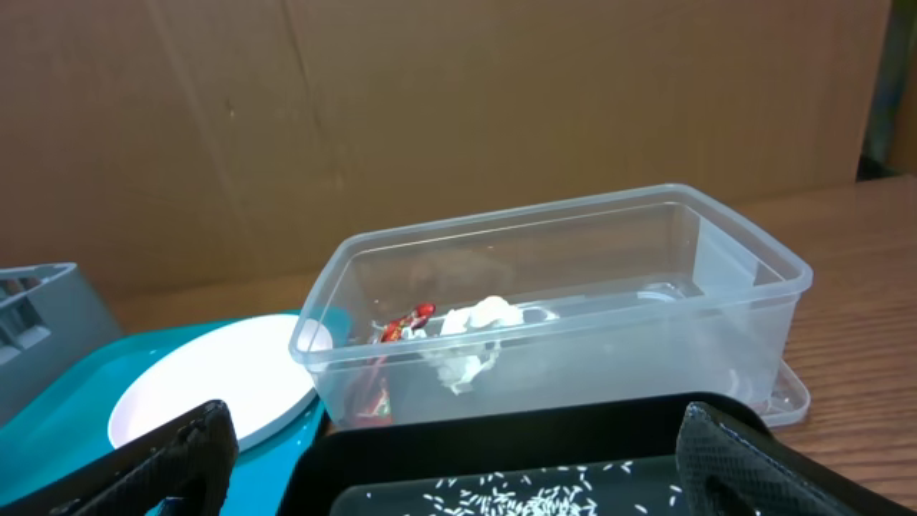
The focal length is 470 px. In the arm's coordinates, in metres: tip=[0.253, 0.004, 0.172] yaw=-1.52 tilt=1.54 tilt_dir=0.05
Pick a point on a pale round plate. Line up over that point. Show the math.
Pale round plate: at (234, 366)
Spot straight below the gripper: below the image
Error right in the image: about -0.251 m
Error up in the image: about 0.286 m
Image right, in the arm's axes = (cos(yaw), sin(yaw)) = (cos(-1.52), sin(-1.52)) = (0.051, -0.999)
Image up, in the arm's axes = (-sin(yaw), cos(yaw)) = (0.999, 0.051)
Move = error right * image right + error up * image up = -0.251 * (0.051, -0.999) + 0.286 * (0.999, 0.051) = (0.273, 0.265) m
Goal = tip + move = (0.253, 0.004) + (0.273, 0.265) = (0.526, 0.269) m
Distance to move = sqrt(0.273^2 + 0.265^2) = 0.380 m
Lined up before moving (within 0.02 m)? 0.380 >= 0.02, so no
